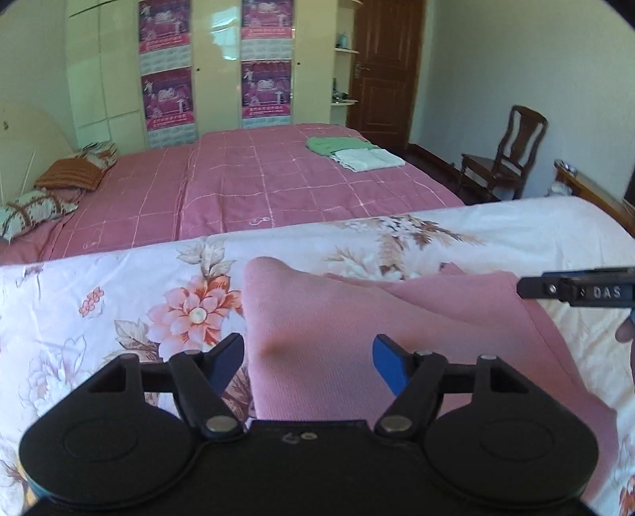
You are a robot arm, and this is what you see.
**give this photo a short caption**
gripper facing folded pink fabric in a bedroom

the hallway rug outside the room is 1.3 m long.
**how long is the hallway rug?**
the hallway rug is 1.3 m long.

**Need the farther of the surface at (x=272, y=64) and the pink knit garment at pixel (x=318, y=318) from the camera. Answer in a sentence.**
In this photo, of the surface at (x=272, y=64) and the pink knit garment at pixel (x=318, y=318), the more distant one is the surface at (x=272, y=64).

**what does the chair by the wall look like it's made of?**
it looks like it's made of dark wood.

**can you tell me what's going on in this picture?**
a black gripper is in front of some folded pink fabric on a flowery white cover, with a bed, a chair and a door in the room behind.

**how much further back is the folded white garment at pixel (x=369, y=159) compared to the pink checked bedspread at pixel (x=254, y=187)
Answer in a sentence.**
Relative to the pink checked bedspread at pixel (x=254, y=187), the folded white garment at pixel (x=369, y=159) is further back by 0.22 meters.

